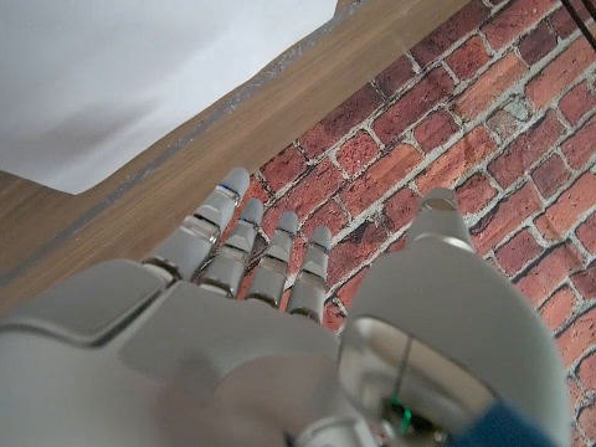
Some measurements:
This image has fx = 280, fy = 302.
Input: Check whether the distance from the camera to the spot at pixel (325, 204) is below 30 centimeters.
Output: no
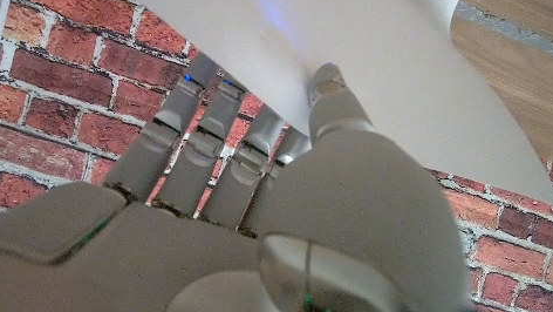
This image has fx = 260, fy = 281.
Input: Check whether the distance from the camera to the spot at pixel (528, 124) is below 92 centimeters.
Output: yes
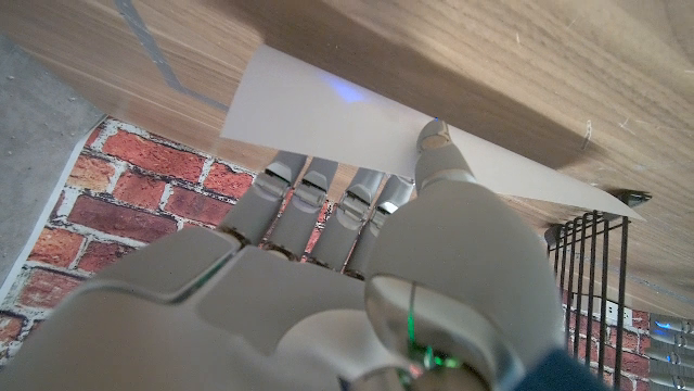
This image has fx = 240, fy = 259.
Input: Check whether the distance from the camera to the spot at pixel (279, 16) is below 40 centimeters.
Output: yes
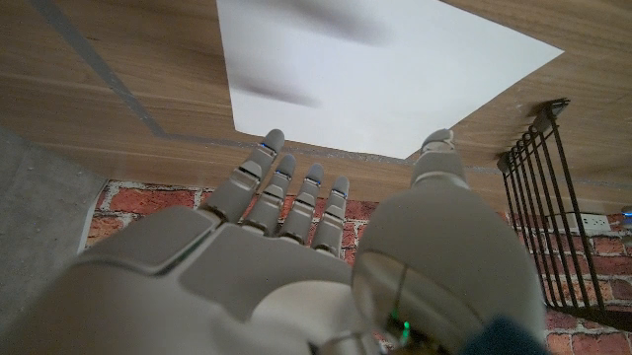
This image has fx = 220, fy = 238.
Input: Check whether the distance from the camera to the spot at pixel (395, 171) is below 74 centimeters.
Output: yes
